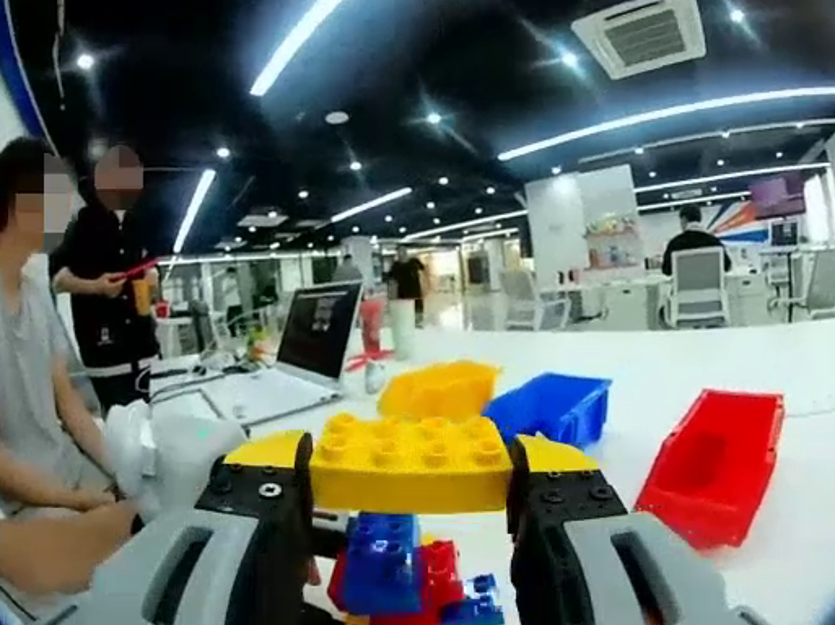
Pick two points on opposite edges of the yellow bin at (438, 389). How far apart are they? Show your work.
Real size ≈ 17.7 cm
Opposite edges: (383, 390), (494, 390)
Size in the image = 494 - 383 = 111 px
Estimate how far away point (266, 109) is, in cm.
280.1
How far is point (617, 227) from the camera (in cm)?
342.5
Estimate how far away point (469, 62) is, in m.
2.406
